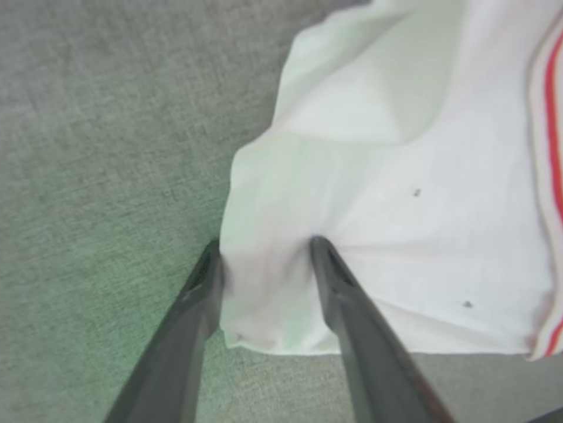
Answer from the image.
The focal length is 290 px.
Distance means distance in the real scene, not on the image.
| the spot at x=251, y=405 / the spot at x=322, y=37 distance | 0.13 meters |
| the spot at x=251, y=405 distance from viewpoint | 0.11 meters |
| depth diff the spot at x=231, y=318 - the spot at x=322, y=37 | 0.03 meters |
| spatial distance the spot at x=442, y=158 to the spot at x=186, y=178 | 0.08 meters |
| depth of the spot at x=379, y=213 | 0.09 meters |
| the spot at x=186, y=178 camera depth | 0.08 meters |
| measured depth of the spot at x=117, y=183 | 0.08 meters |
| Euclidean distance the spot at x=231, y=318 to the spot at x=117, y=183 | 0.06 meters |
